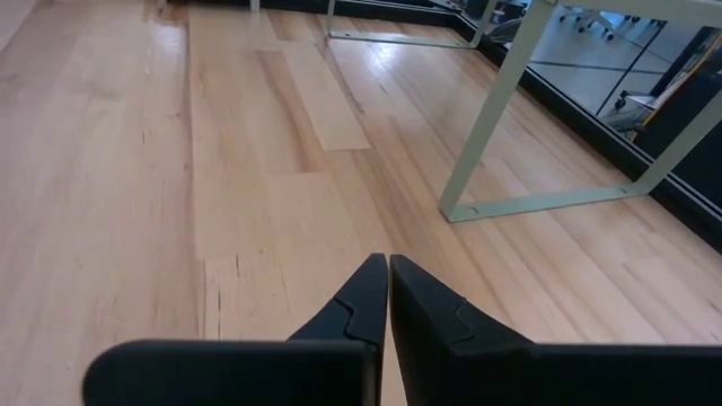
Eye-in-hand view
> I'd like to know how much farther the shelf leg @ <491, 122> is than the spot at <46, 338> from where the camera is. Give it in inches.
2.1 inches
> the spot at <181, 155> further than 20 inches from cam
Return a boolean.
false
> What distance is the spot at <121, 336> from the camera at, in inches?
6.2 inches
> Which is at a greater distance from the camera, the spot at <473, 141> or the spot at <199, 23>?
the spot at <199, 23>
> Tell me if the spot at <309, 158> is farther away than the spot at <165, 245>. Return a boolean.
true
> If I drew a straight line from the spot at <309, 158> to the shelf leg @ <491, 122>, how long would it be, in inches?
5.2 inches
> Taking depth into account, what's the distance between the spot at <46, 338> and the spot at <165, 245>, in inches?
2.4 inches
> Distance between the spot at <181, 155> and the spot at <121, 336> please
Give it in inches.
5.1 inches
